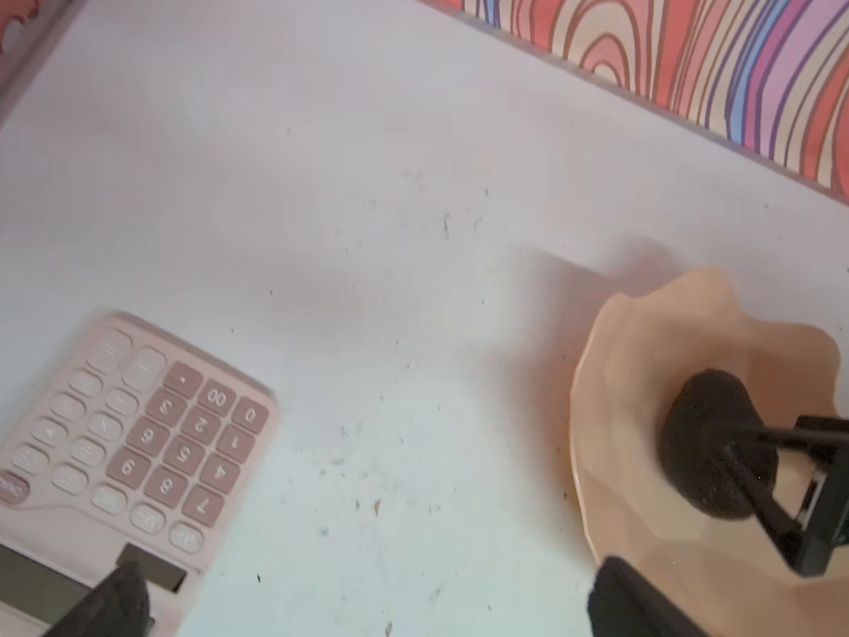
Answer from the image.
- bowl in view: Yes
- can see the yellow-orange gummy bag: No
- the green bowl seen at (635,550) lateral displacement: No green bowl in view
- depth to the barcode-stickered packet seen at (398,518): Can't see any barcode-stickered packet
